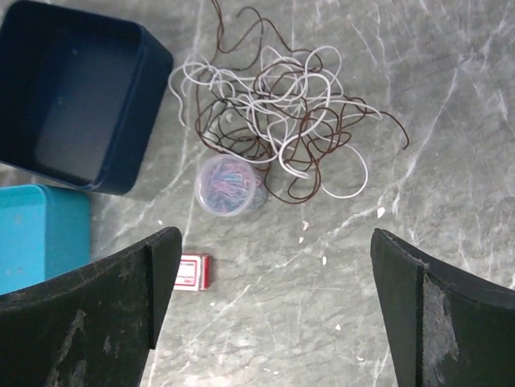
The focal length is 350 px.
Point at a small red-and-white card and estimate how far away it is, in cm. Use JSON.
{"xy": [193, 270], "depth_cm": 36.5}
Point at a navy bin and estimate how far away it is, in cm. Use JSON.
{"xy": [67, 100], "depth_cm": 43.1}
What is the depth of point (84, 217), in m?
0.401
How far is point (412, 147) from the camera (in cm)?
35.6
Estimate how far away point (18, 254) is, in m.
0.418
